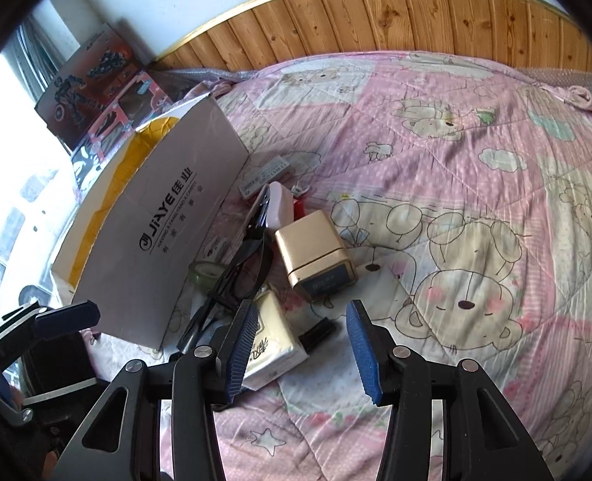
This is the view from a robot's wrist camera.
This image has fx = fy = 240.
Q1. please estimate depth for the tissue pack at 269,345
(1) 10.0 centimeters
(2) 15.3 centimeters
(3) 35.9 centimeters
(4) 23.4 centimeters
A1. 2

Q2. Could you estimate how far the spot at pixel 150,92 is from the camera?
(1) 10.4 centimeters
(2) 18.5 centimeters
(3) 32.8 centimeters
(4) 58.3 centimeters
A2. 4

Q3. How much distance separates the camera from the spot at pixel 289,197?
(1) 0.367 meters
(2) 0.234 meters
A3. 2

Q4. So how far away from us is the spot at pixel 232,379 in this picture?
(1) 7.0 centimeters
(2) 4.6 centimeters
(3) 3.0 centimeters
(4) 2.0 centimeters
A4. 1

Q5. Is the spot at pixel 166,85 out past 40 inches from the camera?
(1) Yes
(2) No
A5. 2

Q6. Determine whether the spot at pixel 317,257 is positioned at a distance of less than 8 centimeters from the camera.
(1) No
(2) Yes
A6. 1

